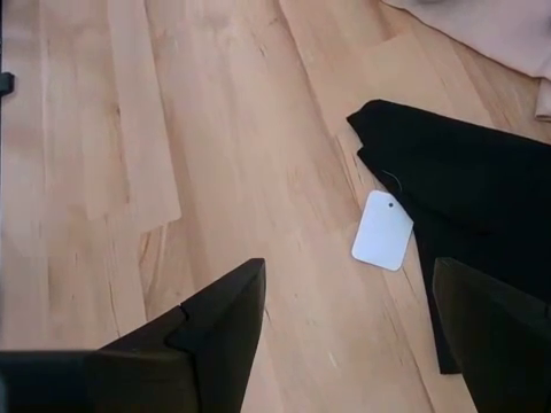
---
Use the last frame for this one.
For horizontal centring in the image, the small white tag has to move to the left.
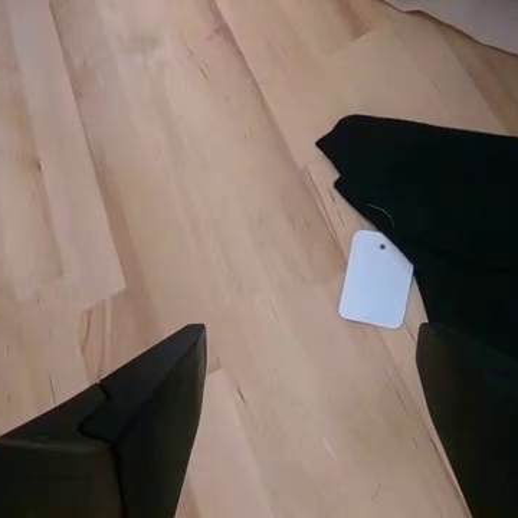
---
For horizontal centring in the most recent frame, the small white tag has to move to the left.
